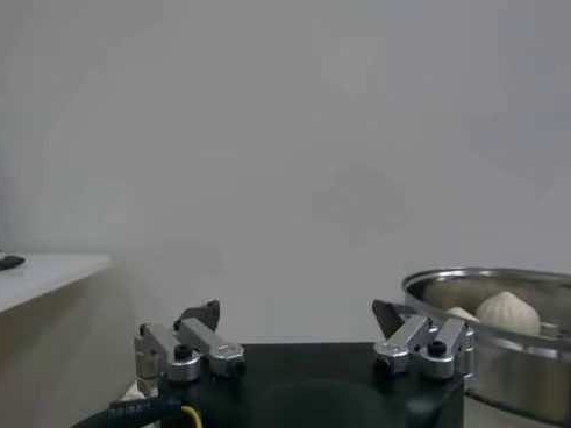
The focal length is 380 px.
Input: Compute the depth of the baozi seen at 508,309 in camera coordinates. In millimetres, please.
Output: ~447 mm
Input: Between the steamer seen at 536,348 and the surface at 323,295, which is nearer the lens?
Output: The steamer seen at 536,348
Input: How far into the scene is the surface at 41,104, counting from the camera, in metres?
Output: ~0.692 m
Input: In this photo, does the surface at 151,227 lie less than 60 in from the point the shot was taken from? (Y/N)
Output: Y
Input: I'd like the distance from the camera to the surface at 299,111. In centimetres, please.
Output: ~68.8 cm
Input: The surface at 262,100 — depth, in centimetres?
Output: ~68.7 cm
